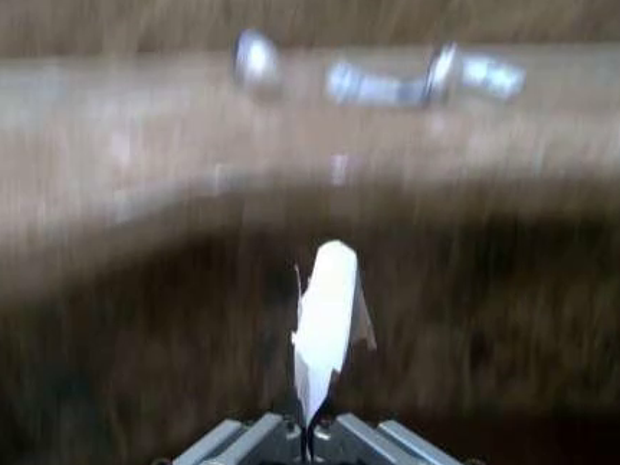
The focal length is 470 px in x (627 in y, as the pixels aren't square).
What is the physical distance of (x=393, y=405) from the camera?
399 millimetres

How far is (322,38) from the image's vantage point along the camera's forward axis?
0.698 meters

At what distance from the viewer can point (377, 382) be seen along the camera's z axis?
1.292 feet

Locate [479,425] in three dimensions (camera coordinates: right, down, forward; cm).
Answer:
(15.1, 13.0, 42.6)

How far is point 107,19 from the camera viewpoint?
0.676m

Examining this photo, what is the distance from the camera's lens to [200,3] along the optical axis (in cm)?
67.8

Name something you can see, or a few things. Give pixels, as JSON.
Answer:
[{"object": "tubes", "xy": [390, 82]}, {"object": "packet", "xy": [328, 321]}]

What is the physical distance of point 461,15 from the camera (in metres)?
0.697

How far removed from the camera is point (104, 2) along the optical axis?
670mm

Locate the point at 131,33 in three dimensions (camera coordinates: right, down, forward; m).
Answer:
(-0.264, -0.220, 0.682)

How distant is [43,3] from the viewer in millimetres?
665
